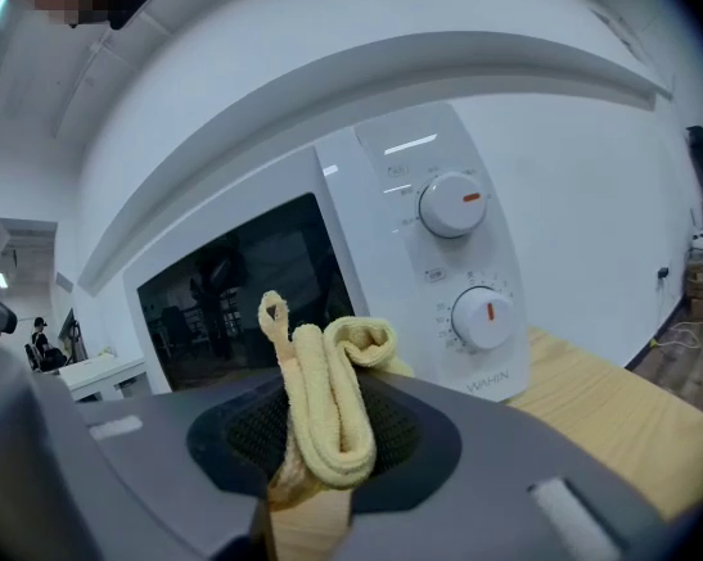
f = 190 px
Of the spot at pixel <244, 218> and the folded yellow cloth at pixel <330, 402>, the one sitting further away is the spot at pixel <244, 218>.
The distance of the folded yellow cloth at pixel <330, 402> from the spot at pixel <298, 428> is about two centimetres.
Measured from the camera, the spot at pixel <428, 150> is twelve centimetres away.
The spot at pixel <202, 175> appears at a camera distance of fifty-nine centimetres.
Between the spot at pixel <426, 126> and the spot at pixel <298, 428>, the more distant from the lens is the spot at pixel <426, 126>.
